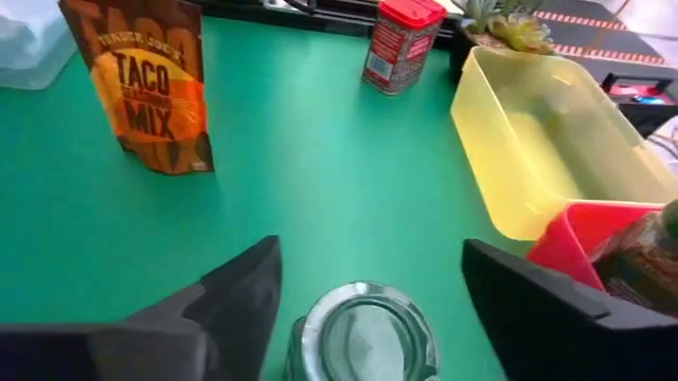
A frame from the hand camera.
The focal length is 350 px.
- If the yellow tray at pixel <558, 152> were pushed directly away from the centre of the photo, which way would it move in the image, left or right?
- Right.
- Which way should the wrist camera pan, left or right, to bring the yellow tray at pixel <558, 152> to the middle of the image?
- Right.
